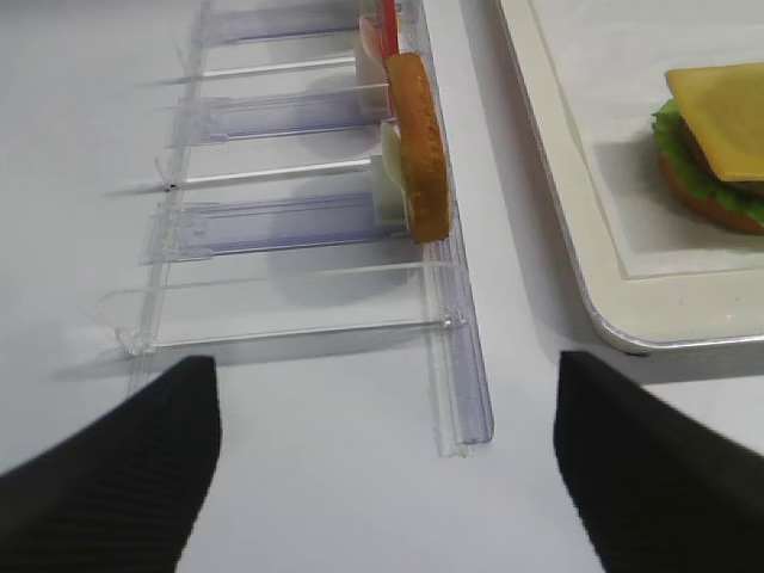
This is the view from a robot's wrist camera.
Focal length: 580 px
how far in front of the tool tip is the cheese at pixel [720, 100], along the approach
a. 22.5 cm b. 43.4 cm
a
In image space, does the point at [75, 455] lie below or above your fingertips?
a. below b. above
a
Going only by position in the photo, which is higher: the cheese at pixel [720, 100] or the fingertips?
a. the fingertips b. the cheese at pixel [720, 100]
b
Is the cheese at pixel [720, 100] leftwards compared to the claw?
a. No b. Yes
a
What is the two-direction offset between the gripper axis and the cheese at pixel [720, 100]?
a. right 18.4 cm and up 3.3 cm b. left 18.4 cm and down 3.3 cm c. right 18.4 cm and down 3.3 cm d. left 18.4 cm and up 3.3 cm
a
